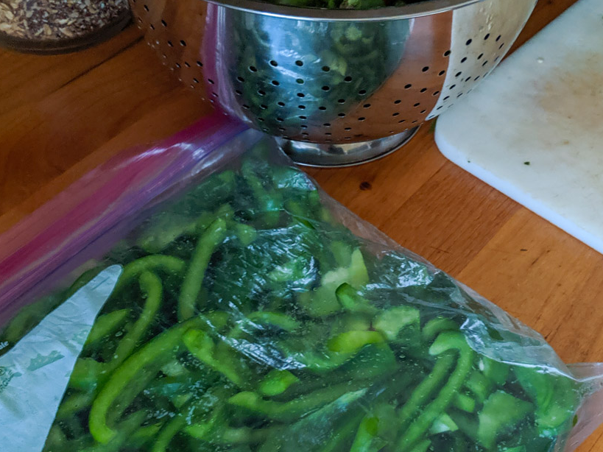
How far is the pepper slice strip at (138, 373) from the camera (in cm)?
45.7
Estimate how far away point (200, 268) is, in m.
0.51
